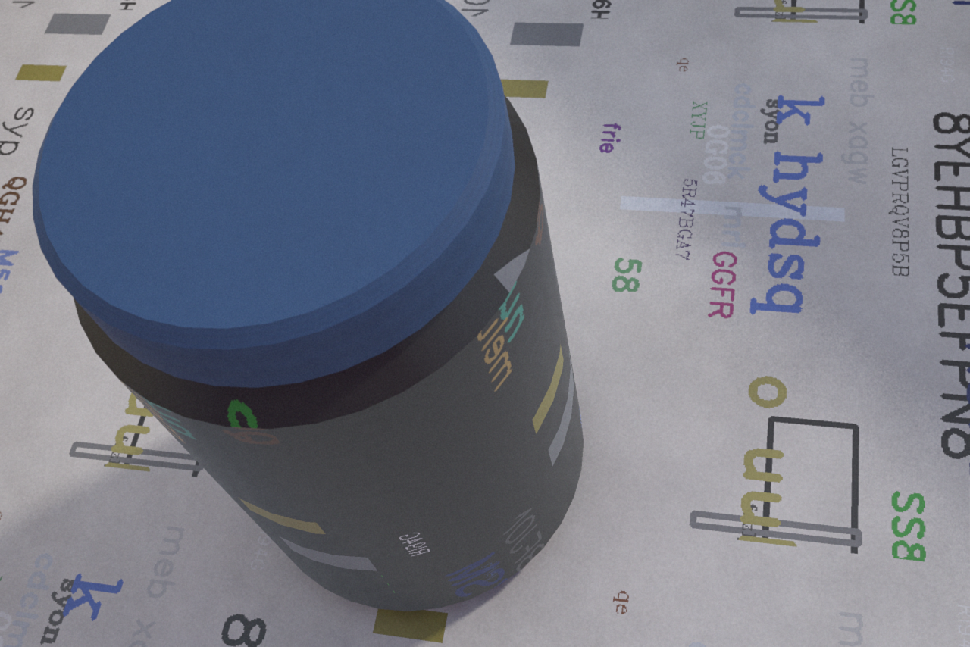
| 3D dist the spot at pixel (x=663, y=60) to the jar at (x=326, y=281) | 19.6 centimetres. |
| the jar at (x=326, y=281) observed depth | 14.3 centimetres. |
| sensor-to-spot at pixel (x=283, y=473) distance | 17.2 centimetres. |
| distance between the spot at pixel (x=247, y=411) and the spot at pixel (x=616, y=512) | 11.5 centimetres. |
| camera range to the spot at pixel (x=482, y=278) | 15.9 centimetres. |
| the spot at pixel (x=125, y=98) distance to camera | 16.5 centimetres. |
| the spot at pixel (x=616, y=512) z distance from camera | 24.8 centimetres. |
